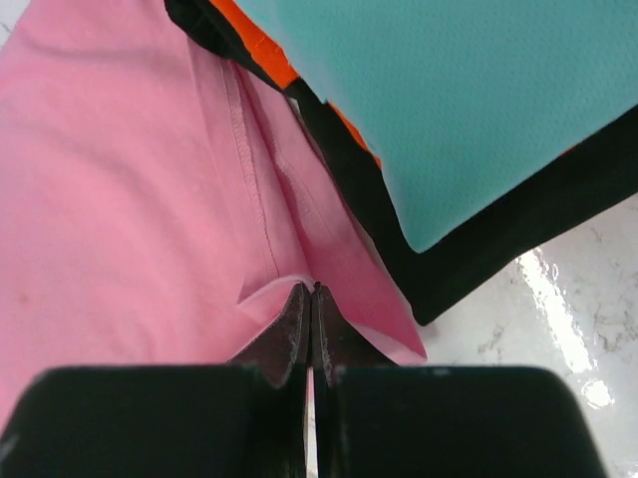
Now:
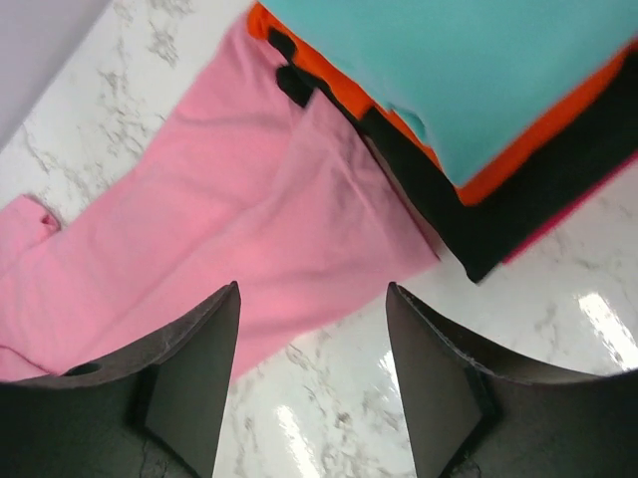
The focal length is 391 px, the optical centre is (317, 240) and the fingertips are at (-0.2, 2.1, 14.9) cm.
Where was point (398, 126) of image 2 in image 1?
[338, 116]
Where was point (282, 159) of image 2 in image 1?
[183, 119]
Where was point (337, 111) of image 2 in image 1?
[253, 73]
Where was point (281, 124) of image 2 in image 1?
[179, 70]
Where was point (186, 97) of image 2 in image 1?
[35, 8]
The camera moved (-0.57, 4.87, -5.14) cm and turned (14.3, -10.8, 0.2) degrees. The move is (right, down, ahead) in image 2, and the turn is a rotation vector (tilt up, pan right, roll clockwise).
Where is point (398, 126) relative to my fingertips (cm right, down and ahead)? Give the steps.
In image 1: (338, 116)
Lens distortion: small
Corrected for the turn = (338, 116) rotated by (-14.3, 10.8, -0.2) degrees = (411, 216)
Disparity in y = 216 − 126 = 90 px
Pixels from centre = 216 − 240 = -24 px
Depth = (focal length × move down − pixels from centre × move ahead) / disparity = (391 × 4.87 − (-24) × (-5.14)) / 90 = (1904.17 − 123.36) / 90 = 1780.81 / 90 = 19.8 cm
Right of the camera = (x − centre x) × depth / focal length = (398 − 317) × 19.8 / 391 = 4.1 cm
Down from the camera = (y − centre y) × depth / focal length = (126 − 240) × 19.8 / 391 = -5.8 cm
Offset = (right, down, depth) − fingertips = (4.1, -5.8, 19.8) − (-0.2, 2.1, 14.9) = (4.3, -7.9, 4.9) cm
If I closed now, would that point be between the fingertips? no
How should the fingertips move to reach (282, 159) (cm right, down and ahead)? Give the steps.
In image 1: (183, 119)
Lens distortion: small
Corrected for the turn = (183, 119) rotated by (-14.3, 10.8, -0.2) degrees = (265, 224)
Disparity in y = 224 − 159 = 65 px
Pixels from centre = 224 − 240 = -16 px
Depth = (focal length × move down − pixels from centre × move ahead) / disparity = (391 × 4.87 − (-16) × (-5.14)) / 65 = (1904.17 − 82.24) / 65 = 1821.93 / 65 = 28.0 cm
Right of the camera = (x − centre x) × depth / focal length = (282 − 317) × 28.0 / 391 = -2.5 cm
Down from the camera = (y − centre y) × depth / focal length = (159 − 240) × 28.0 / 391 = -5.8 cm
Offset = (right, down, depth) − fingertips = (-2.5, -5.8, 28.0) − (-0.2, 2.1, 14.9) = (-2.3, -7.9, 13.1) cm
If I closed now, would that point be between the fingertips? no
